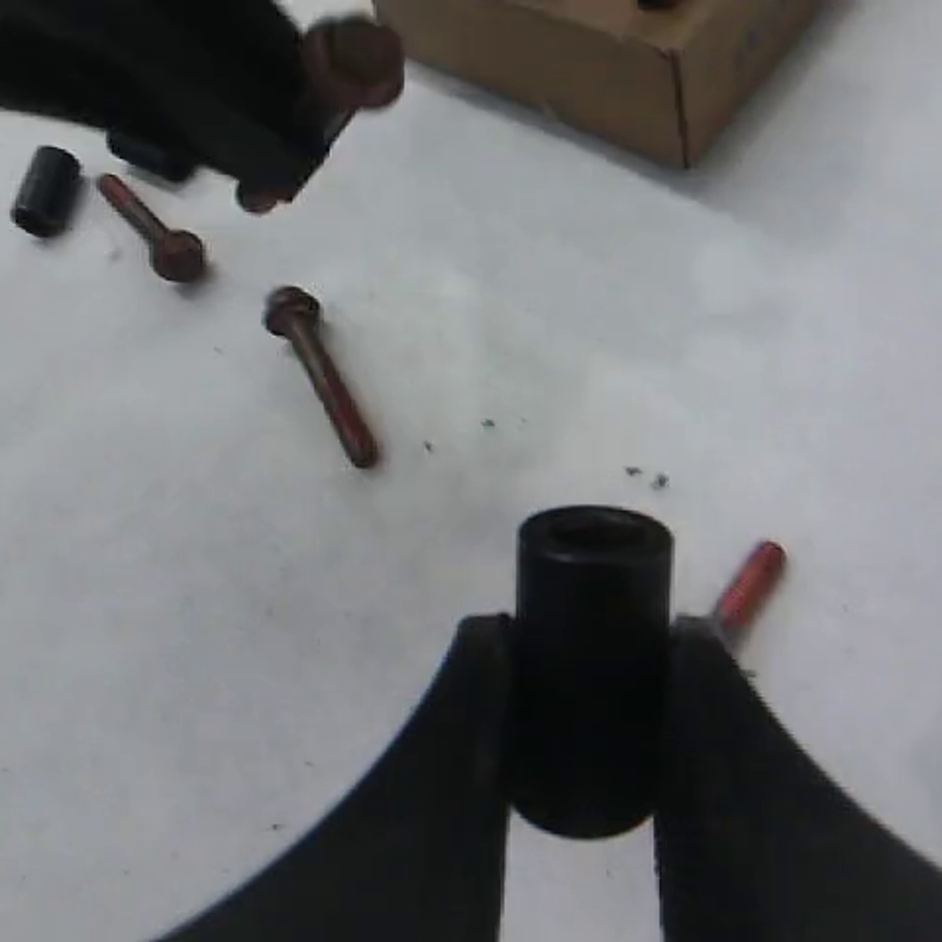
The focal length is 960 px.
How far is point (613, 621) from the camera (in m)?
0.106
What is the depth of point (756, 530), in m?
0.285
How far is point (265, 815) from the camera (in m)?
0.267
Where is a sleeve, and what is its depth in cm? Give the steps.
Position in the image: (593, 591)
Edge pixels: (580, 839), (596, 508)
Span in the image = sqrt((596 - 580)**2 + (839 - 508)**2) = 331 px
Actual span ~ 3.8 cm
Distance from the camera = focal length * actual span / span in the image = 960 * 3.8 / 331 = 11.0 cm
